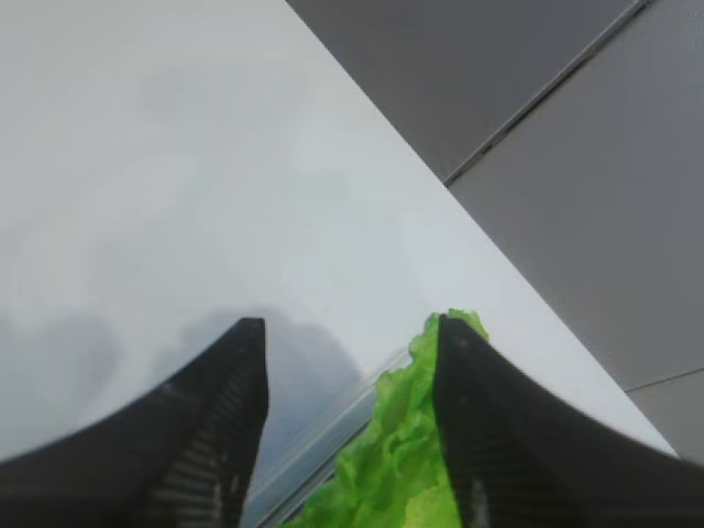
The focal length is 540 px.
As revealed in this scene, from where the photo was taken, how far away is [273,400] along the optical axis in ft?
0.821

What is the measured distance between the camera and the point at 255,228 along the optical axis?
28.9cm

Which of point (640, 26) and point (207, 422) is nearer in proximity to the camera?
point (207, 422)

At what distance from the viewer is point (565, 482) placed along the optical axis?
0.185 feet

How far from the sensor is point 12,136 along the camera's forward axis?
0.821 ft

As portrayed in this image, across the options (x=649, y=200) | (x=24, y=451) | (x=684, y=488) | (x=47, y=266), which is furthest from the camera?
(x=649, y=200)

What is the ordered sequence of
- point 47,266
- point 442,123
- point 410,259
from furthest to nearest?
point 442,123, point 410,259, point 47,266

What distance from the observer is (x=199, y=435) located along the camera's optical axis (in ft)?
0.235

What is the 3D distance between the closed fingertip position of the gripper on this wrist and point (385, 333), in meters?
0.178

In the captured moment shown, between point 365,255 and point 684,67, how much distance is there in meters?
0.401

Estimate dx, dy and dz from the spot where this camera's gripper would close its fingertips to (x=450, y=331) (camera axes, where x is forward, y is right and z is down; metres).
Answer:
(-0.014, 0.020, -0.008)

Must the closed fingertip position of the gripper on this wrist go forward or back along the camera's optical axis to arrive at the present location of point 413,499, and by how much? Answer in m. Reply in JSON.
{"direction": "forward", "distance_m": 0.029}

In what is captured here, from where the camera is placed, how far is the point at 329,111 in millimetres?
359

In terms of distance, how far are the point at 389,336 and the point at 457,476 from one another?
0.196 m

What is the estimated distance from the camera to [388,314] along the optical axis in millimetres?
305

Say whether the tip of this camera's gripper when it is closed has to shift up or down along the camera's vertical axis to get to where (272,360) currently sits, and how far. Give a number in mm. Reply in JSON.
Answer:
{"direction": "down", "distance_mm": 29}

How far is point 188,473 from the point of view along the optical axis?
0.067m

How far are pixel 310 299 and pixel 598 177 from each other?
1.498ft

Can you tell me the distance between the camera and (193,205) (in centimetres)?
27.8

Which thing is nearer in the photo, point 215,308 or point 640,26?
point 215,308

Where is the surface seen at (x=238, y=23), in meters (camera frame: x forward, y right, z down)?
(0.356, -0.077, -0.148)

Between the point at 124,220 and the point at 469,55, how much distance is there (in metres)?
0.498

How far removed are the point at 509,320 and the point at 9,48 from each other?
320 mm

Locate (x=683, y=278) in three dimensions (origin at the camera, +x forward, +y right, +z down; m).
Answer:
(0.623, 0.377, 0.036)

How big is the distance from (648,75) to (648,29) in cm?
4.3

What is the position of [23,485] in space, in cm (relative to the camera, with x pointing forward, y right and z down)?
(5.4, -3.3, 2.4)

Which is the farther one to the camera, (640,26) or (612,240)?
(612,240)
